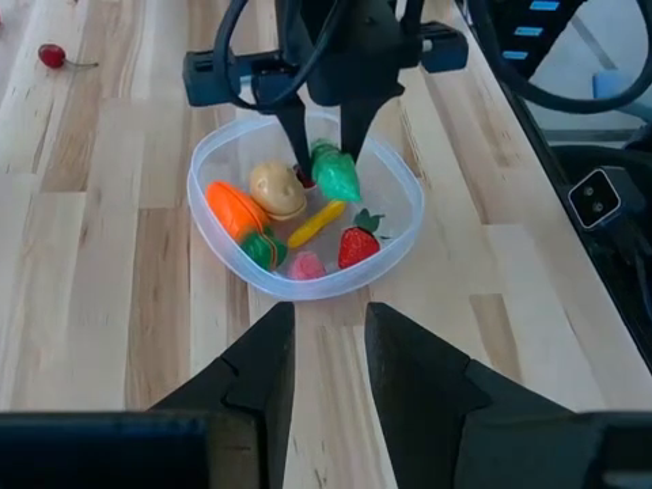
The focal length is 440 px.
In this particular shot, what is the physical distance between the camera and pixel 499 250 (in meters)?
0.414

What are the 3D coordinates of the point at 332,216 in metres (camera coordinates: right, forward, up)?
(0.005, 0.386, 0.024)

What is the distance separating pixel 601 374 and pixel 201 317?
12.62 inches

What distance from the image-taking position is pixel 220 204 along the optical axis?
0.342 metres

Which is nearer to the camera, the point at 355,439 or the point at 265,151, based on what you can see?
the point at 355,439

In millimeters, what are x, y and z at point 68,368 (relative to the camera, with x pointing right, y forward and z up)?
(-177, 289, -85)

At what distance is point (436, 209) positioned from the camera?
0.427m

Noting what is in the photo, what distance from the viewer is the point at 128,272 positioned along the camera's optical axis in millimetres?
334

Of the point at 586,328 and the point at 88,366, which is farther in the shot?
the point at 586,328

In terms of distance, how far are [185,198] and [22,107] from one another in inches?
7.62

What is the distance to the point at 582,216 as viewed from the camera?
43.9 centimetres

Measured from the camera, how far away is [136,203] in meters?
0.370

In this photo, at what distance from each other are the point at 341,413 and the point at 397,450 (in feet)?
0.776

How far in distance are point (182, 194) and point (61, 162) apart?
0.373 ft

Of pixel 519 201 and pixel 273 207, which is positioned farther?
pixel 519 201

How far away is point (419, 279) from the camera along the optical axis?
381 millimetres

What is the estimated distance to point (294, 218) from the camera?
38.8 cm

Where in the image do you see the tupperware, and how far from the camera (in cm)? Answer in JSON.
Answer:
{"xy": [216, 224], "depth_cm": 33.0}
